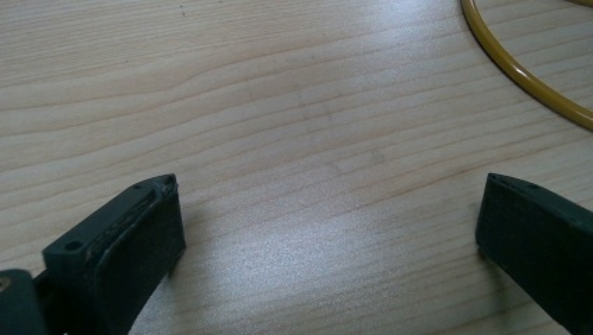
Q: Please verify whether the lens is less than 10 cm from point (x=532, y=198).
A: yes
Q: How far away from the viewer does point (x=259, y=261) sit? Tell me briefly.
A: Along the camera's viewing axis, point (x=259, y=261) is 10.3 cm out.
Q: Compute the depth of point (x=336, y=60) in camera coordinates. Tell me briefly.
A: In camera coordinates, point (x=336, y=60) has a depth of 13.7 cm.
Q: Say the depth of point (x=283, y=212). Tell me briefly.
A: The camera is separated from point (x=283, y=212) by 11.0 cm.
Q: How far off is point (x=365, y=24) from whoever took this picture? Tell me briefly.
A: Point (x=365, y=24) appears at a camera distance of 14.6 cm.
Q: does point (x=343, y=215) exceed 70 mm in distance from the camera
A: yes
